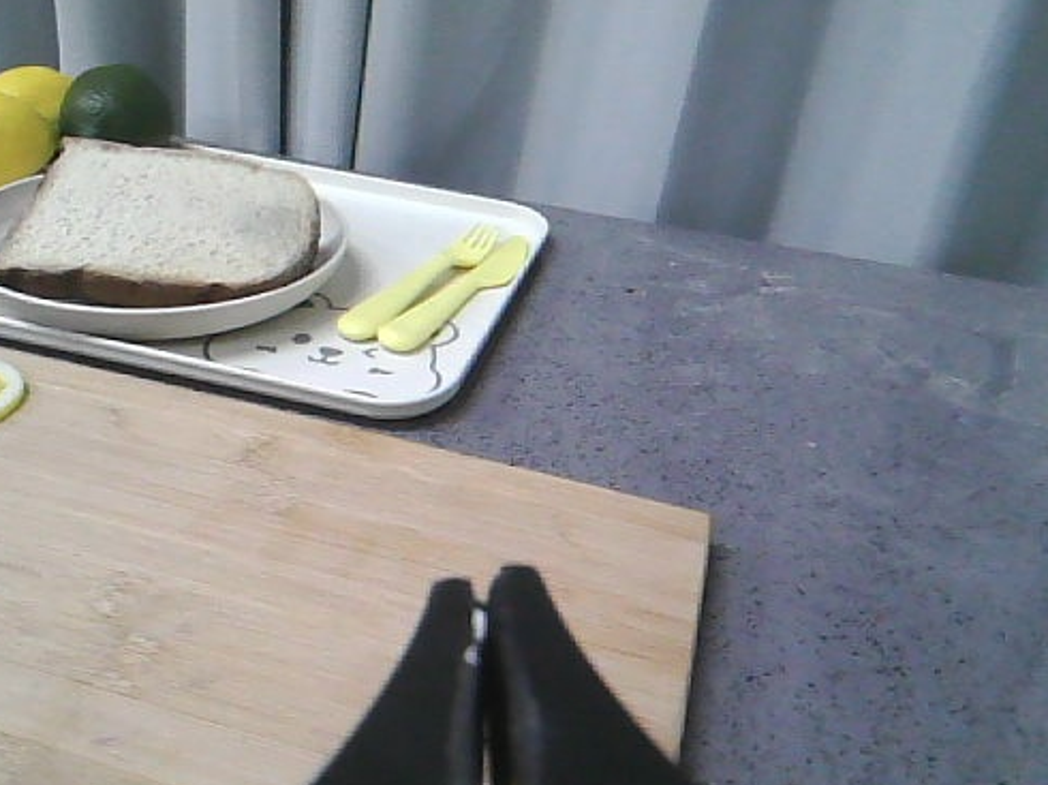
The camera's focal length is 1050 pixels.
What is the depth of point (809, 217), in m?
0.739
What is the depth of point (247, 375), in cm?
46.2
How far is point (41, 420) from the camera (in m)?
0.412
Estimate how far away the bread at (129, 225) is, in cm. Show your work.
True size ≈ 13.8 cm
Edges: (25, 215), (317, 243)
Size in pixels = √((317 − 25)² + (243 − 215)²) = 293 px
Depth = focal length × true size ÷ size in pixels = 1050 × 13.8 ÷ 293 = 49.5 cm
